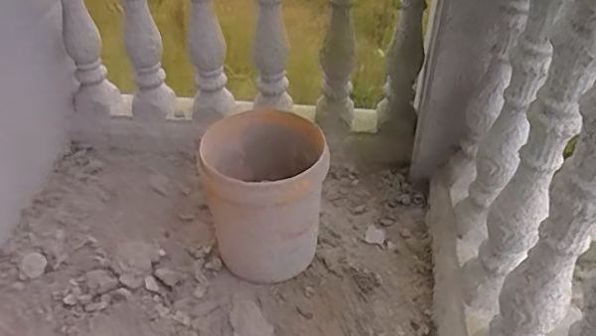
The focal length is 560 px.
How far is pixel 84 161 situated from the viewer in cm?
164.3

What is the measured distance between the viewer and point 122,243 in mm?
1467

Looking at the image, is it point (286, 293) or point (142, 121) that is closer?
point (286, 293)

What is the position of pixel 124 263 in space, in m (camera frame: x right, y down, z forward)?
(-0.429, 0.237, 1.390)

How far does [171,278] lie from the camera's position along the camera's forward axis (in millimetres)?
1364

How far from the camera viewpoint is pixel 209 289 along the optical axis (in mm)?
1343

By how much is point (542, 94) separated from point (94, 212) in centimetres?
115.6

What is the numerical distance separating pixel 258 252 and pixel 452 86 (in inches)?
23.35

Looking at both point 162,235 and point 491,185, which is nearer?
point 491,185

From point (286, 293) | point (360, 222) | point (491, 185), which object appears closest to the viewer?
point (491, 185)

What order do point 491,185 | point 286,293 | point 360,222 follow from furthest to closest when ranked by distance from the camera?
point 360,222, point 286,293, point 491,185

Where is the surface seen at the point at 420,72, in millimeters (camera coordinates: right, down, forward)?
(307, -240, 1405)

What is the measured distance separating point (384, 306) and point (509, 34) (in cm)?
66.5

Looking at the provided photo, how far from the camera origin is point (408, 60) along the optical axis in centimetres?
138.5

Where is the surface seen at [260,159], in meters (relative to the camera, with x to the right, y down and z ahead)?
(-0.090, -0.020, 1.364)

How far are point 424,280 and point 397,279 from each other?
6.4 centimetres

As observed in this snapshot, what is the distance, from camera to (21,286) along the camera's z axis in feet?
4.457

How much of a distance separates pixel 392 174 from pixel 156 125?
2.289 ft

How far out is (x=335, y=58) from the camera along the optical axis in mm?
1386

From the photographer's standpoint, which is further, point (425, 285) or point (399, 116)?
point (399, 116)

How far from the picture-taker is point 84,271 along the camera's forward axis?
4.539 ft

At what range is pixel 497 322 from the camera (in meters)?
0.994

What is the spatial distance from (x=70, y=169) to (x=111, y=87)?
263 millimetres
